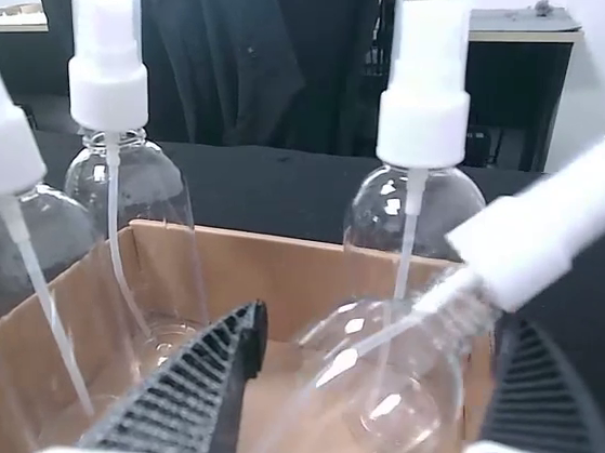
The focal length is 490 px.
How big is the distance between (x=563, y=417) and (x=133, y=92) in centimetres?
13.3

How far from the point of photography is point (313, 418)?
18.4 cm

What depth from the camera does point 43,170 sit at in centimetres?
12.4

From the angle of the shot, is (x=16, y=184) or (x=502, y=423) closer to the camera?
(x=502, y=423)

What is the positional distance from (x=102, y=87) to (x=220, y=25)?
0.507 metres

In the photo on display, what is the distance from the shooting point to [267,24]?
60.1cm

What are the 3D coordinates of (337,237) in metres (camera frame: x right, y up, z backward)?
(0.022, -0.007, -0.316)

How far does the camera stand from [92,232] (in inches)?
5.62

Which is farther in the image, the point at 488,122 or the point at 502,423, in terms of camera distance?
the point at 488,122

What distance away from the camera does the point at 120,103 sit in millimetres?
144

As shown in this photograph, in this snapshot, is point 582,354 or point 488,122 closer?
point 582,354

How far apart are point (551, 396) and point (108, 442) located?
76mm

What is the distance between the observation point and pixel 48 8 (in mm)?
710

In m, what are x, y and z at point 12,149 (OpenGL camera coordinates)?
(-0.067, 0.018, -0.114)

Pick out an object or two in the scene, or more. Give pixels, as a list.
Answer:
- leaning bottle [404, 394]

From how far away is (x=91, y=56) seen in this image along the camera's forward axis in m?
0.139

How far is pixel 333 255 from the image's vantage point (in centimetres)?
20.2

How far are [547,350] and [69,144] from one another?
1.584ft
